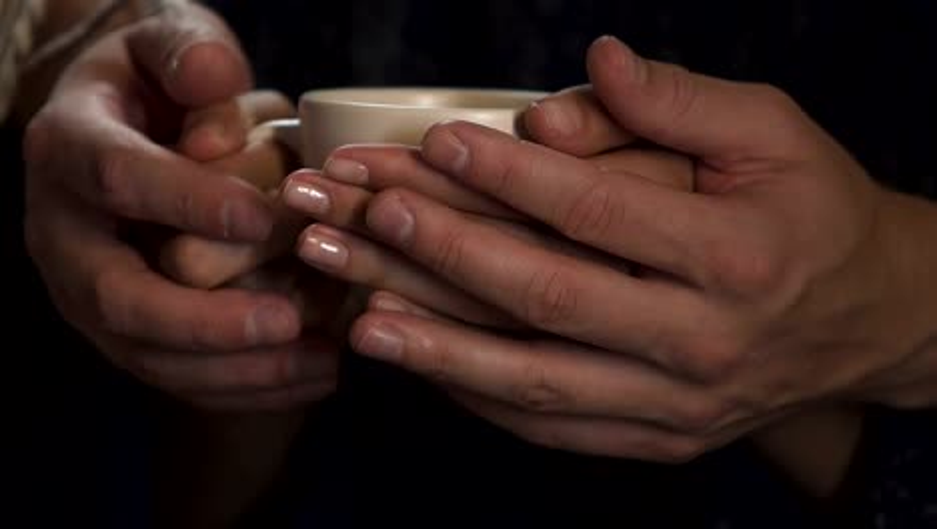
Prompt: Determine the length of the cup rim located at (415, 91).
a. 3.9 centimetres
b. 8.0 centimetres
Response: b

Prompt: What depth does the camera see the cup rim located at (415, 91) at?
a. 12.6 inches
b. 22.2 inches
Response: b

